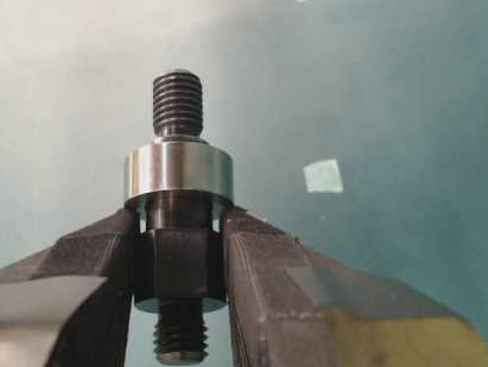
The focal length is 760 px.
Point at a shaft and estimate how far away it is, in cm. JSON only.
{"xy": [178, 104], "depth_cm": 16.2}
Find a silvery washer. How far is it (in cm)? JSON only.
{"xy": [178, 172], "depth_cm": 15.7}
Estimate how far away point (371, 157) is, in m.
0.212
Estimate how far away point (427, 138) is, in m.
0.209
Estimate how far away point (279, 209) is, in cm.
21.7
